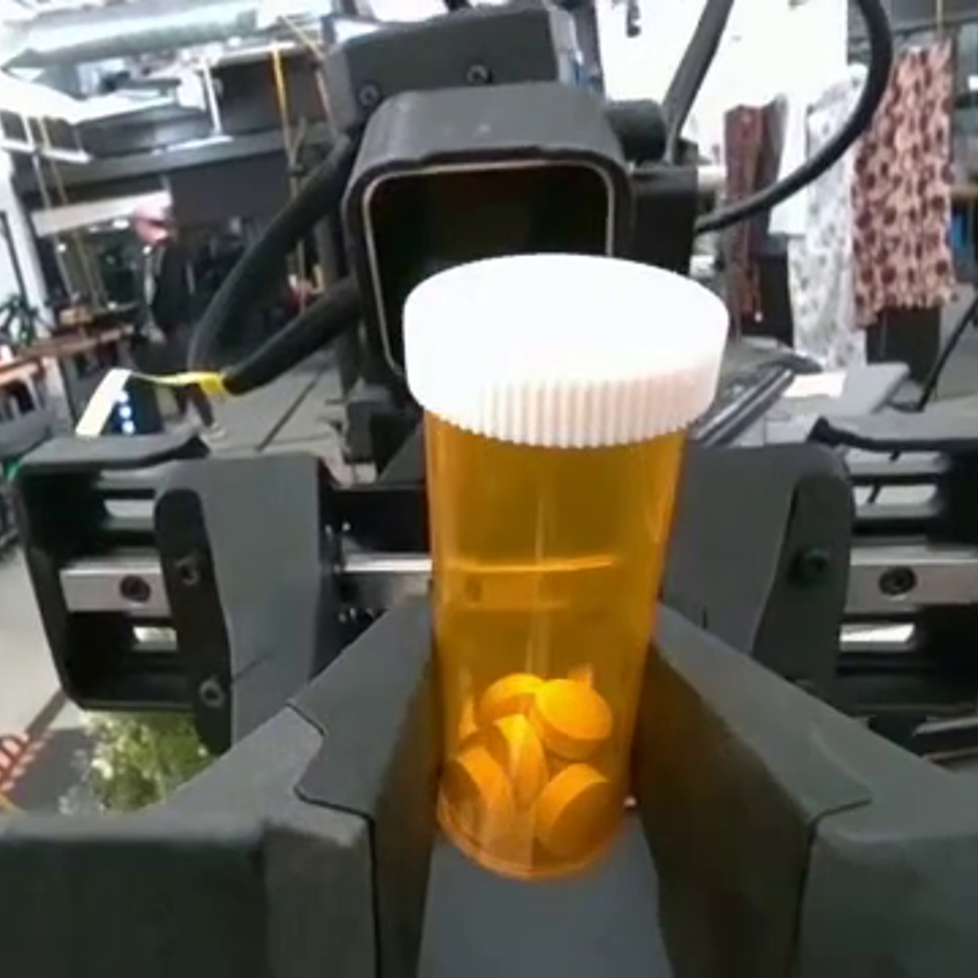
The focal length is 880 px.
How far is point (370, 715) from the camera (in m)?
0.075
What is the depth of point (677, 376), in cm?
6.6
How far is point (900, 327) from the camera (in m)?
4.837
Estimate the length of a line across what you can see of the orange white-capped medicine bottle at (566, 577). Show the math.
True span ≈ 6.2 cm
Edge pixels: (566, 256), (566, 873)
Apparent span = 873 - 256 = 617 px
